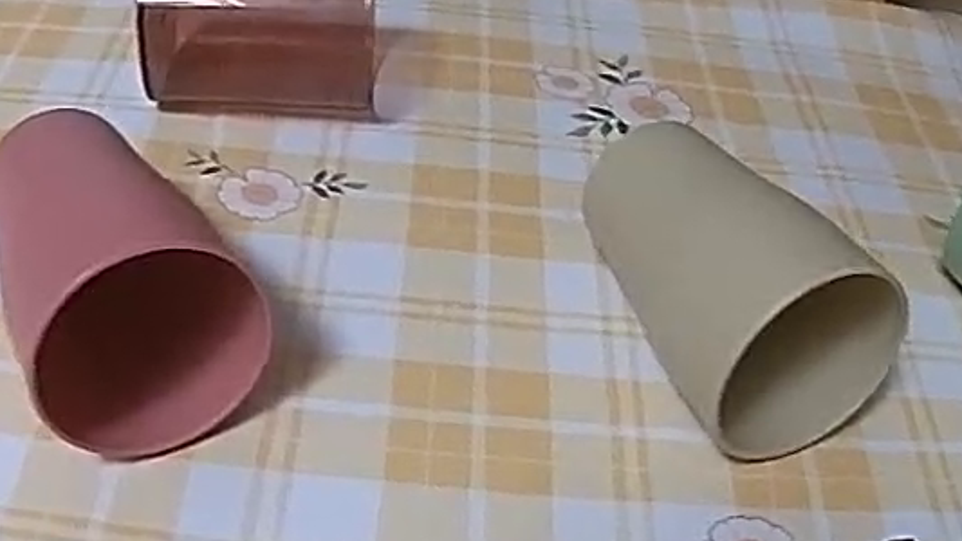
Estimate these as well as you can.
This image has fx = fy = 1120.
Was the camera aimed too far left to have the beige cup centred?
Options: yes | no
yes

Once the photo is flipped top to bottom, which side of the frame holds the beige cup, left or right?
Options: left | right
right

